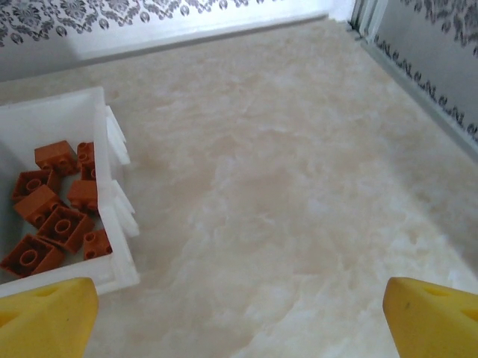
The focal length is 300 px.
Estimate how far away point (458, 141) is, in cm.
34.0
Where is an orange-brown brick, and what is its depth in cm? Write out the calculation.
Location: (57, 156)
Endpoints: (52, 144), (59, 174)
Apparent size = √((59 - 52)² + (174 - 144)²) = 31 px
True size ≈ 3.2 cm
Depth = focal length · true size / apparent size = 300 · 3.2 / 31 = 31.0 cm
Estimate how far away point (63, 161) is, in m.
0.295
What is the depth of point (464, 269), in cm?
25.0
